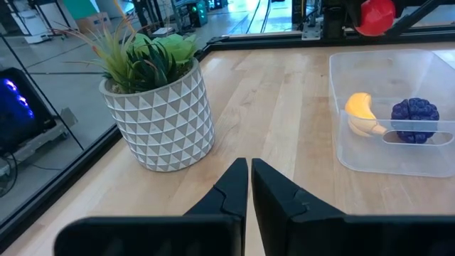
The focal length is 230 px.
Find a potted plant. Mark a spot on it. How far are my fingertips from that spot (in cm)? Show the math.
Where the fingertips would meet: pixel (250, 170), depth ≈ 11.0 cm
Potted plant: pixel (152, 87), depth ≈ 27.0 cm
Ahead = object depth − fingertip depth = 27.0 − 11.0 = 16.0 cm
Right of the fingertips ≈ -10.0 cm
Down from the fingertips ≈ -6.9 cm
Distance = √(ahead² + right² + down²) = √(16.0² + (-10.0)² + (-6.9)²) = 20.1 cm
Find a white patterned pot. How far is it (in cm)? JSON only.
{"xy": [161, 116], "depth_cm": 27.8}
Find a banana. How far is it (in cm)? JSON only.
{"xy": [364, 127], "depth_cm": 24.9}
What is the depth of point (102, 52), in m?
0.247
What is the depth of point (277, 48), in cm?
69.0
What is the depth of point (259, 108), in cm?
43.6
